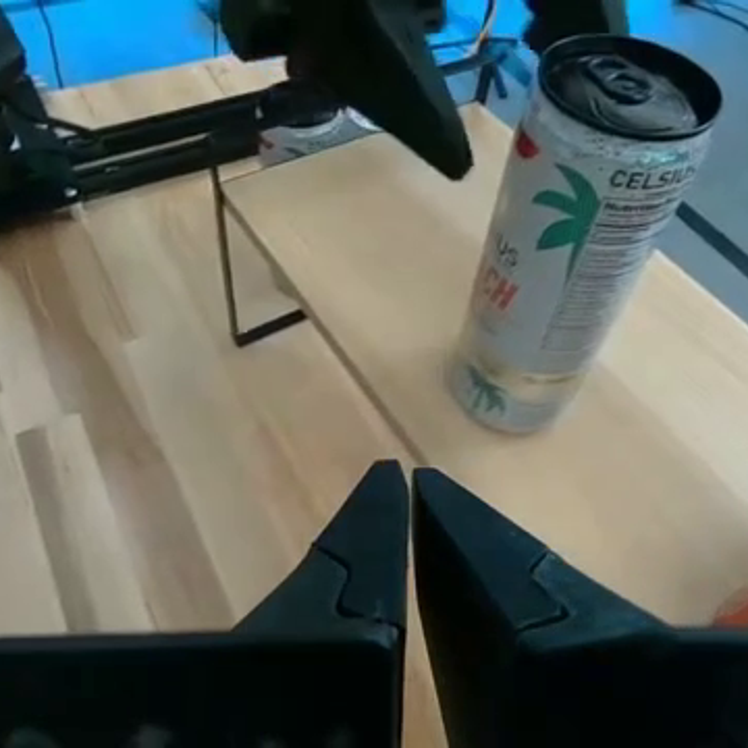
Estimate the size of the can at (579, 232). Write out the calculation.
True size ~ 16.0 cm
Edges: (511, 431), (645, 42)
Apparent size = sqrt((645 - 511)**2 + (431 - 42)**2) = 411 px
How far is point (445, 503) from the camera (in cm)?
8.8
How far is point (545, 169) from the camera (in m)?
0.211
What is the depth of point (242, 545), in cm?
42.1
